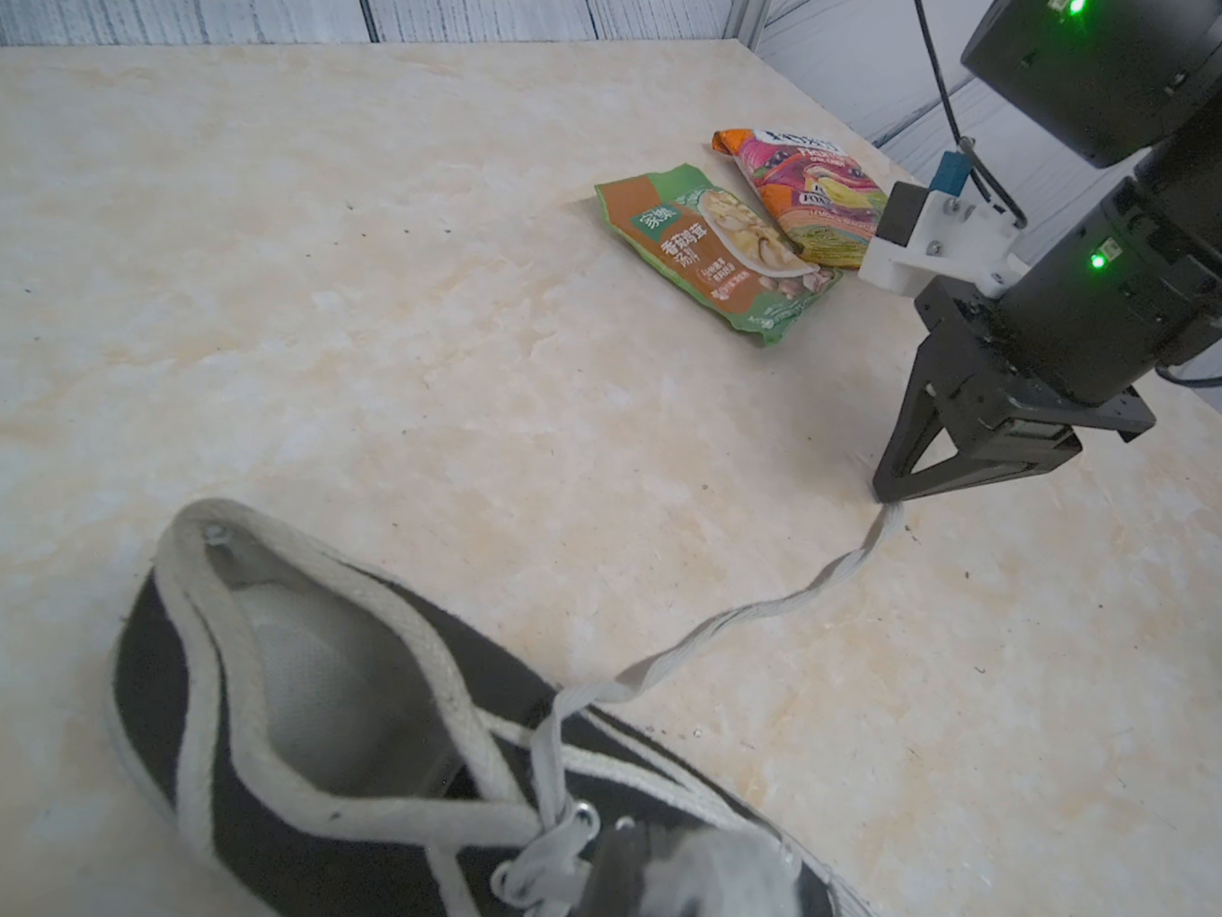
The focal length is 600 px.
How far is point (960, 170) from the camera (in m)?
0.282
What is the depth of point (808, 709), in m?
0.239
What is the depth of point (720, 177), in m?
0.472
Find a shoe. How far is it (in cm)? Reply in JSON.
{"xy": [425, 844], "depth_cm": 11.1}
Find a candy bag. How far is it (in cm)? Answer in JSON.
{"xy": [820, 196], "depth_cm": 43.1}
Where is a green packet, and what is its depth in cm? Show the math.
Pixel: (689, 222)
Opposite edges: (623, 180), (804, 311)
Size in pixels = √((804 − 623)² + (311 − 180)²) = 223 px
Real size ≈ 14.2 cm
Depth = focal length × real size / size in pixels = 600 × 14.2 / 223 = 38.2 cm
